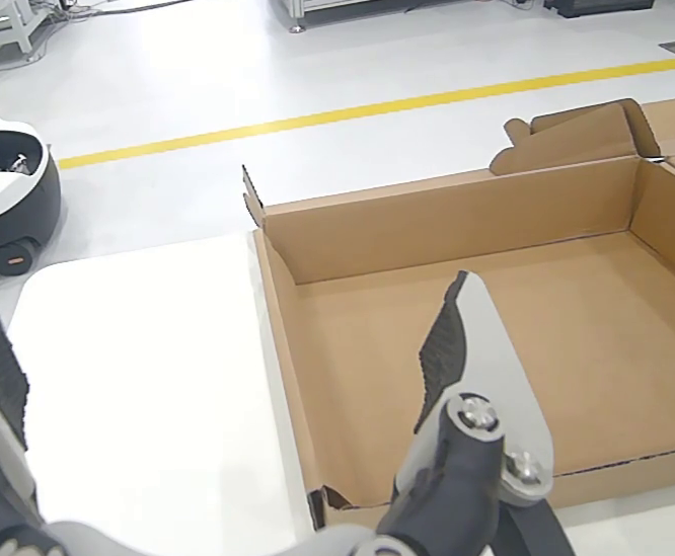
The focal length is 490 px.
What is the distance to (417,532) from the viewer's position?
2.94 inches

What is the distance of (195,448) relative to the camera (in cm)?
32.0

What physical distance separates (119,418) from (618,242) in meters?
0.427

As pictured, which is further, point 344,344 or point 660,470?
point 344,344

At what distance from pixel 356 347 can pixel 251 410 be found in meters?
0.090

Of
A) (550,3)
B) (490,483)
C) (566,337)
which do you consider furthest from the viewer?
(550,3)

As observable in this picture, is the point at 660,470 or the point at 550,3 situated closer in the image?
the point at 660,470

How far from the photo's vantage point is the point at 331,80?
7.930ft

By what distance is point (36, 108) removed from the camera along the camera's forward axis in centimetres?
239.9

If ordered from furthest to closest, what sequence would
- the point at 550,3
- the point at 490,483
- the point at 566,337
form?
the point at 550,3, the point at 566,337, the point at 490,483

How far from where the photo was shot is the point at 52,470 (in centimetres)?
29.2

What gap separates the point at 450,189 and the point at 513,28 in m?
2.783

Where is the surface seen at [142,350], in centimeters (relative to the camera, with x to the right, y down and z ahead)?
(-15.3, 6.0, 37.0)

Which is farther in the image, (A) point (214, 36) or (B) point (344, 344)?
(A) point (214, 36)

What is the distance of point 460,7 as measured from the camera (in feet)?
10.014

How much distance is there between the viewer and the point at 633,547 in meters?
0.284

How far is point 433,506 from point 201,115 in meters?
2.374

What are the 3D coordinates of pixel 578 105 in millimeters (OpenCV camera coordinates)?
(941, -687, 2149)

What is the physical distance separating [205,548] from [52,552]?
256 mm

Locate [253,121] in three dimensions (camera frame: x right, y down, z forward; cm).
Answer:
(-36.6, -71.5, 216.5)

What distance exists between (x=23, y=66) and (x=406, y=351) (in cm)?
369.1

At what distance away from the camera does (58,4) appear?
3.514 metres

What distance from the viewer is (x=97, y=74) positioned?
8.821ft
